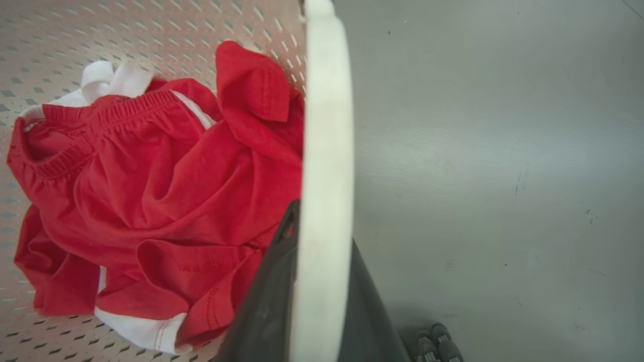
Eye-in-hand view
Distance of the red clothes at pixel (151,191) from the lens?
About 0.149 m.
How far into the scene is the spot at pixel (513,101), counting from the camera?
About 0.292 m.
What's the depth of the spot at pixel (597,97) in this frame?
About 0.272 m.
Find the real distance, not the image one, between the red clothes at pixel (151,191) and the spot at pixel (513,101).
About 0.382 m.
i need the depth for the spot at pixel (189,205)
About 0.151 m.
